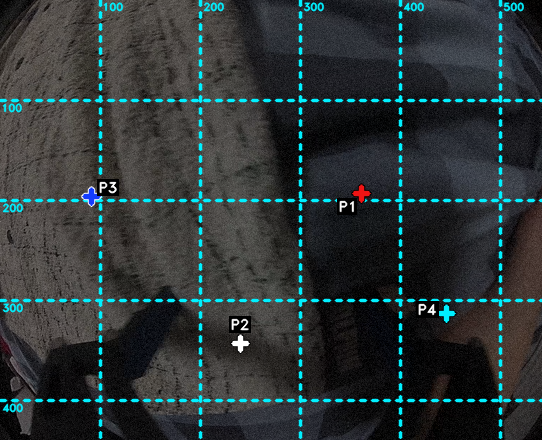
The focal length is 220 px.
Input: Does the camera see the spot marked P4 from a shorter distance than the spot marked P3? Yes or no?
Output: No.
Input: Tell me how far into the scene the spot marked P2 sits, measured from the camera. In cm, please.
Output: 10.4 centimetres.
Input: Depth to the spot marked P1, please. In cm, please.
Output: 9.2 centimetres.
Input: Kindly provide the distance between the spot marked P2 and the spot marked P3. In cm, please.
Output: 11.3 centimetres.
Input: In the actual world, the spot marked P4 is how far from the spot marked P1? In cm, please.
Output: 12.1 centimetres.
